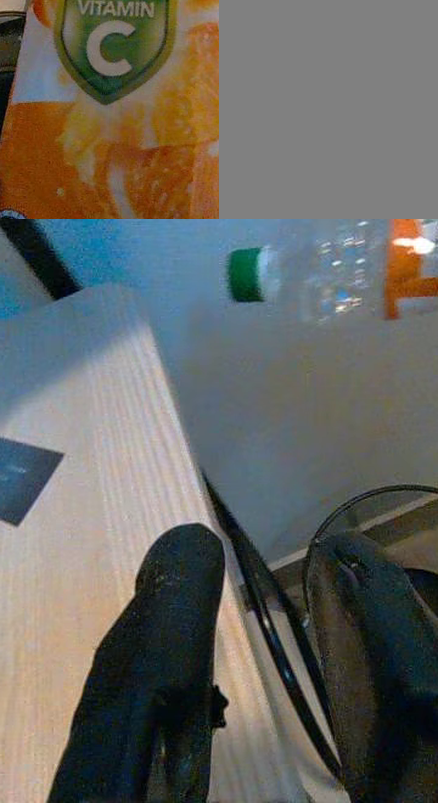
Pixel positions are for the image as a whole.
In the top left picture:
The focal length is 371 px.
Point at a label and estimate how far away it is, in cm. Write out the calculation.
Location: (111, 37)
Edges: (57, 23), (173, 31)
Size in the image = √((173 - 57)² + (31 - 23)²) = 116 px
True size ≈ 2.0 cm
Distance = focal length · true size / size in the image = 371 · 2.0 / 116 = 6.4 cm
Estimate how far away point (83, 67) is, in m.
0.061
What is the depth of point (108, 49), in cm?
6.0
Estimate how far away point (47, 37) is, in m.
0.063
